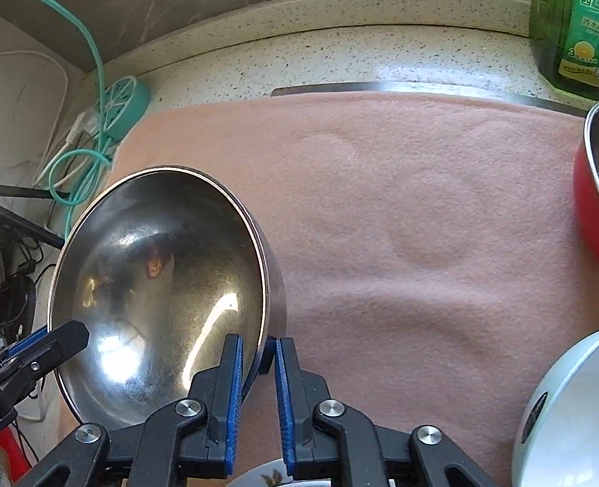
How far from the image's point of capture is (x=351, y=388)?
172 millimetres

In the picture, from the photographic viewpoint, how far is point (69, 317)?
6.01 inches

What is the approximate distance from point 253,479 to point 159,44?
49.1 cm

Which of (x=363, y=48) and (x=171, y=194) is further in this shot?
(x=363, y=48)

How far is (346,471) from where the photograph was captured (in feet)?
0.179

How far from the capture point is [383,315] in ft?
0.573

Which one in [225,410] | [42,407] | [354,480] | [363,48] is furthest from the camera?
[42,407]

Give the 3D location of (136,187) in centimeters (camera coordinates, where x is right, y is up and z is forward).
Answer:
(-8.5, 3.1, 15.4)

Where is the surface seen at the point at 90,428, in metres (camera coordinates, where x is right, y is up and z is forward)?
(-0.050, -0.045, 0.056)

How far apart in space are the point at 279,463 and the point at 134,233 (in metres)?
0.155

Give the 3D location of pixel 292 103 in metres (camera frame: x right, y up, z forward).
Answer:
(-0.003, 0.115, 0.248)

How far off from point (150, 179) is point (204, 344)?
8.9 cm

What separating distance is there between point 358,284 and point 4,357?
0.748 feet

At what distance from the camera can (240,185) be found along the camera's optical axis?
238 mm

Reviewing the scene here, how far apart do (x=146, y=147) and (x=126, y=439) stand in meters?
0.296

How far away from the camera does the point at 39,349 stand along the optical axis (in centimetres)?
11.5

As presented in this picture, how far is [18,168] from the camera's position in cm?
35.0

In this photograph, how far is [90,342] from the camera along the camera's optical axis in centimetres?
15.3

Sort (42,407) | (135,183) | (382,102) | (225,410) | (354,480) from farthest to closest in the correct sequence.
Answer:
(42,407) → (382,102) → (135,183) → (225,410) → (354,480)

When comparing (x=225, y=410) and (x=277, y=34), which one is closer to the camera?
(x=225, y=410)

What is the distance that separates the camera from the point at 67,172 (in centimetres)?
36.7

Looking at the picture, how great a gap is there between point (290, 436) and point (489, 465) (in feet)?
0.496

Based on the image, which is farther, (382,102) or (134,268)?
(382,102)
